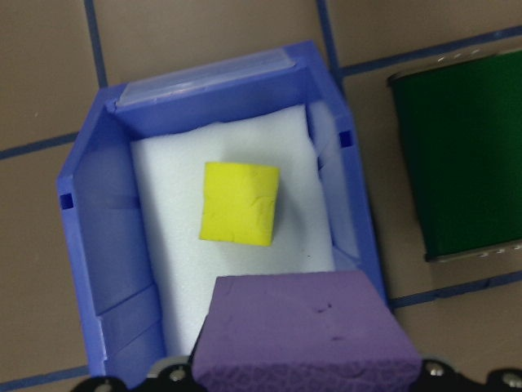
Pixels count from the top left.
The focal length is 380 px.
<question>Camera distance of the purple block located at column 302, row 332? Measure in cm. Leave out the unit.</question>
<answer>12.4</answer>
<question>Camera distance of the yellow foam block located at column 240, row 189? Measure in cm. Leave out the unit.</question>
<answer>29.8</answer>
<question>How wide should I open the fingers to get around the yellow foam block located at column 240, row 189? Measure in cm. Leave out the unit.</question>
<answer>5.6</answer>
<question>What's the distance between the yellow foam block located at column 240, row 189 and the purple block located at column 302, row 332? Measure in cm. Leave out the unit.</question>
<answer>18.4</answer>
